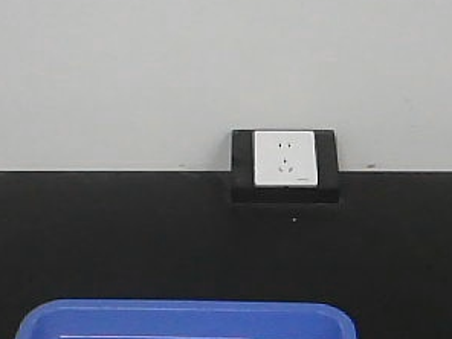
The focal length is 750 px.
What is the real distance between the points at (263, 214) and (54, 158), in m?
0.321
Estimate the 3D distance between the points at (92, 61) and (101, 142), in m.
0.123
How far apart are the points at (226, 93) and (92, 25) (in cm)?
20.6
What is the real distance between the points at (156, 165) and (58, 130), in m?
0.148
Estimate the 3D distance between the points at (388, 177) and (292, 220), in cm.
17.8
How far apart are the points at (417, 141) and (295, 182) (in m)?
0.199
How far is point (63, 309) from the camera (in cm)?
77.4
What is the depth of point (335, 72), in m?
1.031
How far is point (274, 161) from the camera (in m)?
1.021
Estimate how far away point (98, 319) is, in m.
0.772
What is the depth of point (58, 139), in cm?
107.1
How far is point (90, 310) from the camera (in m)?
0.774
